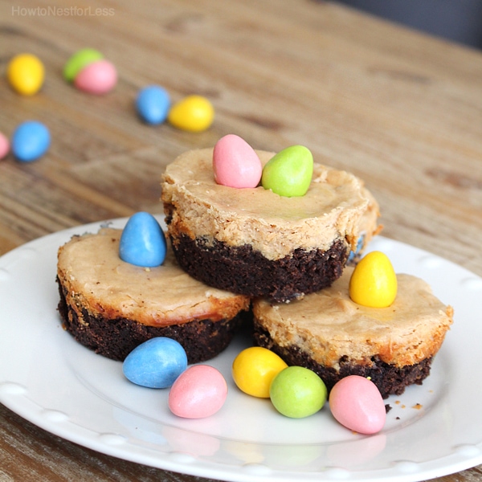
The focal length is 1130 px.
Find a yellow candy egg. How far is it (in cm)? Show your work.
Pixel: (373, 281)
Endpoints: (371, 307), (377, 251)
Apparent span = sqrt((377 - 371)^2 + (307 - 251)^2) = 56 px
Real span: about 2.0 cm
Distance = focal length * real span / apparent span = 1130 * 2.0 / 56 = 40.4 cm
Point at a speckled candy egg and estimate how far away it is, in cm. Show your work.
Pixel: (155, 363)
Endpoints: (124, 373), (185, 353)
Apparent span = sqrt((185 - 124)^2 + (373 - 353)^2) = 64 px
Real span: about 2.2 cm
Distance = focal length * real span / apparent span = 1130 * 2.2 / 64 = 38.8 cm
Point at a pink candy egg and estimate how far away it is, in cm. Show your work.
Pixel: (357, 405)
Endpoints: (337, 381), (380, 430)
Apparent span = sqrt((380 - 337)^2 + (430 - 381)^2) = 65 px
Real span: about 2.2 cm
Distance = focal length * real span / apparent span = 1130 * 2.2 / 65 = 38.2 cm
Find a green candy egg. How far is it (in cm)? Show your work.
Pixel: (297, 392)
Endpoints: (269, 388), (326, 396)
Apparent span = sqrt((326 - 269)^2 + (396 - 388)^2) = 58 px
Real span: about 2.0 cm
Distance = focal length * real span / apparent span = 1130 * 2.0 / 58 = 39.0 cm
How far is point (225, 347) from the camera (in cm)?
43.1
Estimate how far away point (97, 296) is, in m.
0.407
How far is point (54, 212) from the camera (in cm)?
53.8
